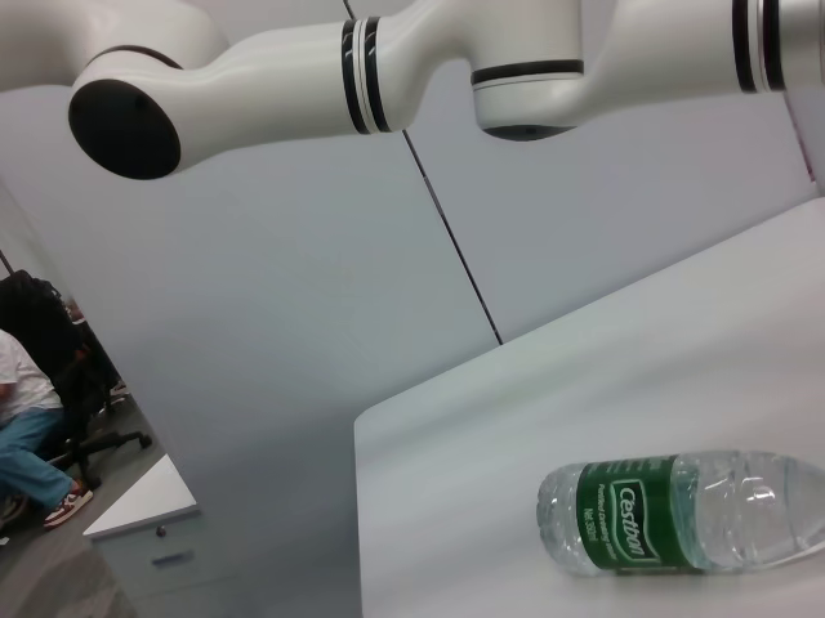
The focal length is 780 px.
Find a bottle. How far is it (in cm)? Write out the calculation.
Position in the image: (719, 509)
Opposite edges: (679, 455), (682, 568)
Size in the image = sqrt((682 - 679)^2 + (568 - 455)^2) = 113 px
Physical size ≈ 5.7 cm
Distance = focal length * physical size / size in the image = 780 * 5.7 / 113 = 39.3 cm
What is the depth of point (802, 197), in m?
0.897
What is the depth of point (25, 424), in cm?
370.2
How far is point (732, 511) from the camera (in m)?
0.387
